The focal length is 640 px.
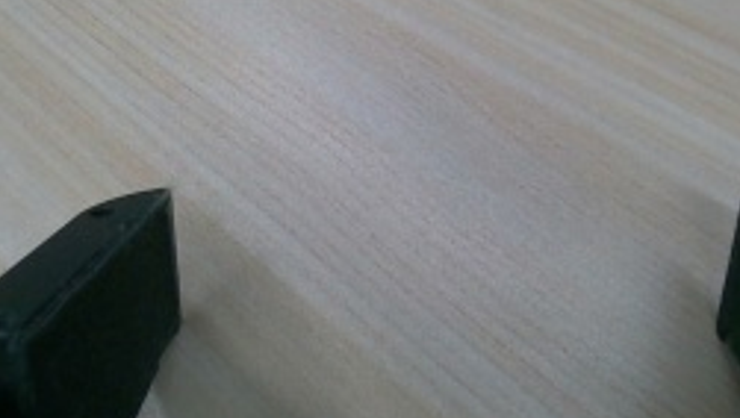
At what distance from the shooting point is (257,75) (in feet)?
0.405

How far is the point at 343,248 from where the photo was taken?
0.108 m

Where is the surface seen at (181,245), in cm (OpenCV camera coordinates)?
(-3.2, 0.6, 10.9)

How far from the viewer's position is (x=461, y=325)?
0.103 meters

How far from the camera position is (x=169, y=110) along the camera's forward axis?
121mm

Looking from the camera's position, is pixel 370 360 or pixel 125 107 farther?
pixel 125 107

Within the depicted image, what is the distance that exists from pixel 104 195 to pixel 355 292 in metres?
0.047

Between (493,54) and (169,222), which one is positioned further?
(493,54)

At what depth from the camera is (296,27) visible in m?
0.128

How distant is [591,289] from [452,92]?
0.145 feet

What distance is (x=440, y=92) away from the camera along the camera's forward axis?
121mm

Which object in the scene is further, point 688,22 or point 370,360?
point 688,22

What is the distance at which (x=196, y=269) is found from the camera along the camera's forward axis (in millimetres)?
107

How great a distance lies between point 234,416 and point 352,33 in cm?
7.5

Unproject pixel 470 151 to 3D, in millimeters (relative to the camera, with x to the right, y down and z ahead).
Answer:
(18, -11, 116)

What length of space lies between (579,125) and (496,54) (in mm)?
22

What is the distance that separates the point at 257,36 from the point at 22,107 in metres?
0.046

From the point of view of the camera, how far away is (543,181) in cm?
11.3

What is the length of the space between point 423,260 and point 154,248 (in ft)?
0.149

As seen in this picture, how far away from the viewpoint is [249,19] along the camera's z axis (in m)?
0.130

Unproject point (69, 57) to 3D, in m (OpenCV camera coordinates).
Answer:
(-0.059, -0.030, 0.126)
